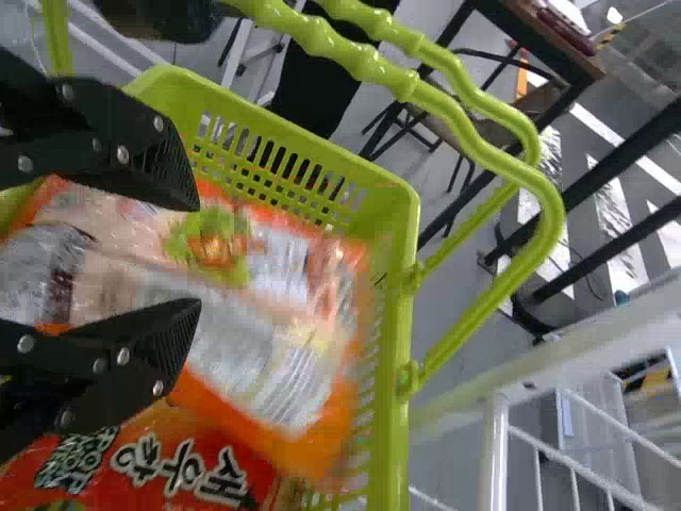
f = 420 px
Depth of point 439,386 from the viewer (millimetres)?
1528 millimetres

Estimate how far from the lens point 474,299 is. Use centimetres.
180.6 centimetres

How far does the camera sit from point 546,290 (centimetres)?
196.6 centimetres

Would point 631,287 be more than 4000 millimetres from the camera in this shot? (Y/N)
N

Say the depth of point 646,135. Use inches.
56.2 inches

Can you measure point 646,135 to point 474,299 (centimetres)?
86.1 centimetres

